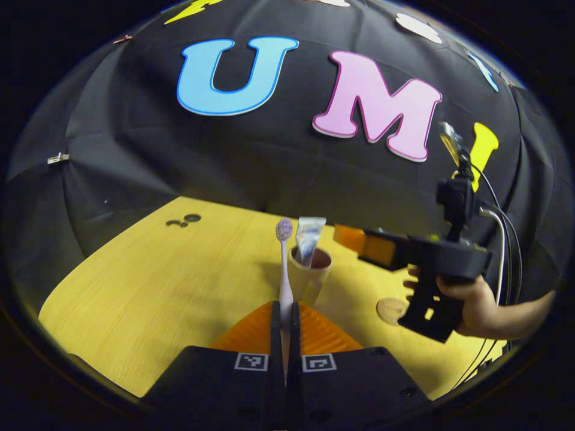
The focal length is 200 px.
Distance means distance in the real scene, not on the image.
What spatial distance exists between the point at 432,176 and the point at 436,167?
0.037 m

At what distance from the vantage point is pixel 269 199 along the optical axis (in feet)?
2.028

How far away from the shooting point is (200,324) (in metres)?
0.227

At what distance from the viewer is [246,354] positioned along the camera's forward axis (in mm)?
64

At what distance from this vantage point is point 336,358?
59 millimetres

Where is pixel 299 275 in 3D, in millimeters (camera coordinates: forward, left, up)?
(267, -18, -99)

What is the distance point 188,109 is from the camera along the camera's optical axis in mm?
426

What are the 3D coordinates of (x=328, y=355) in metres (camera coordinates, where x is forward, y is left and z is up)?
(0.063, -0.018, -0.071)

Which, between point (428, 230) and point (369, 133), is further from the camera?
point (428, 230)

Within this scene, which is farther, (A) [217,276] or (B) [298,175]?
(B) [298,175]

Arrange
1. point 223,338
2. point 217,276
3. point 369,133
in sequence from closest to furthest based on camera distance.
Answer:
point 223,338 < point 217,276 < point 369,133

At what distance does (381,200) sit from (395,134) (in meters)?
0.247

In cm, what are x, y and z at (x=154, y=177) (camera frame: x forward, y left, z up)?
(54.3, 46.6, 15.4)

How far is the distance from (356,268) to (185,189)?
2.002 feet

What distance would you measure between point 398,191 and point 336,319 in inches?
19.13

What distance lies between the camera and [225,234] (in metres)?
0.478

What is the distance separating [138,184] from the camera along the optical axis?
19.97 inches

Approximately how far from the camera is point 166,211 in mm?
522

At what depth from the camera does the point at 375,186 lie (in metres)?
0.550

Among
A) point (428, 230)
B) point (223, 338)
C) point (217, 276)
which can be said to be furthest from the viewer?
point (428, 230)

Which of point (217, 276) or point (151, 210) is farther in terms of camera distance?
point (151, 210)

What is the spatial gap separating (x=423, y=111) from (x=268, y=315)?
65.0 cm

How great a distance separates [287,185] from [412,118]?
463 millimetres
